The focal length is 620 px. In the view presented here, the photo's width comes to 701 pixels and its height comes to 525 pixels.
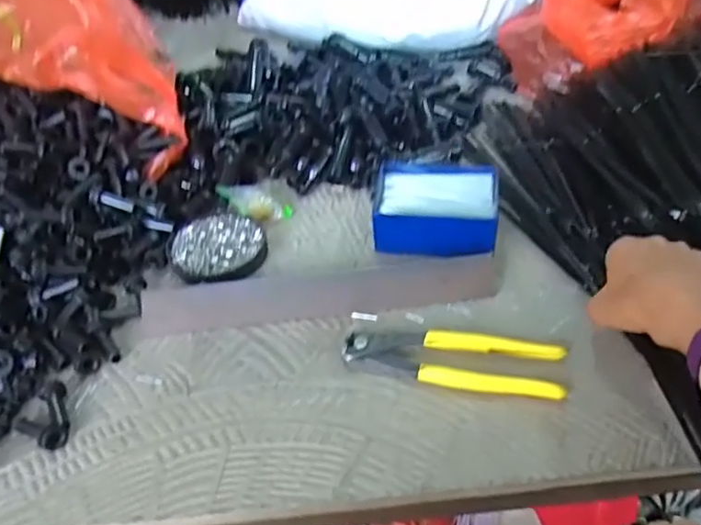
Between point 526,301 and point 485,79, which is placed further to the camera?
point 485,79

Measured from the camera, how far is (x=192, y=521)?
1.287 ft

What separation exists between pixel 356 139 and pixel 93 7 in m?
0.309

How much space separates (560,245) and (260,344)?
0.267 m

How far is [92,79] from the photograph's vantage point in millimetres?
588

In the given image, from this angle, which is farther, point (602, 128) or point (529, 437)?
point (602, 128)

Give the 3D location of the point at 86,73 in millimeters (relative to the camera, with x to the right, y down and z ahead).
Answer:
(-226, -163, 584)

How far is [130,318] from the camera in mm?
525

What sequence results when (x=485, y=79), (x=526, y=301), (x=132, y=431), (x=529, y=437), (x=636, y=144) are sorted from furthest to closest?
(x=485, y=79) → (x=636, y=144) → (x=526, y=301) → (x=132, y=431) → (x=529, y=437)

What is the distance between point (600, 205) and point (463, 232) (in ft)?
0.425

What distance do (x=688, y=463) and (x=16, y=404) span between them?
0.466 metres

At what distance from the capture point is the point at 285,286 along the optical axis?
0.549m

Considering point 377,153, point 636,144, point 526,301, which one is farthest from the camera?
point 377,153

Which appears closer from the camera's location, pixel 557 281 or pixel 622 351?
pixel 622 351

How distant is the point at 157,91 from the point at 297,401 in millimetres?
350

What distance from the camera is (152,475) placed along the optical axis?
413 mm

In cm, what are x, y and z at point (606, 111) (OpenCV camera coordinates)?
(26.1, -15.3, 61.3)

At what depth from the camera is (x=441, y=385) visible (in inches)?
17.47

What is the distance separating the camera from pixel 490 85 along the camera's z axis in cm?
77.9

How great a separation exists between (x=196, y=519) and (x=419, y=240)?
0.288 metres

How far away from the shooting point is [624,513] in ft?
2.465

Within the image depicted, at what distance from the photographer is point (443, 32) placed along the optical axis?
809 millimetres

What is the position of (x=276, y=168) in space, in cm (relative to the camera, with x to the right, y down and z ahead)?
(-7.3, -9.6, 65.9)
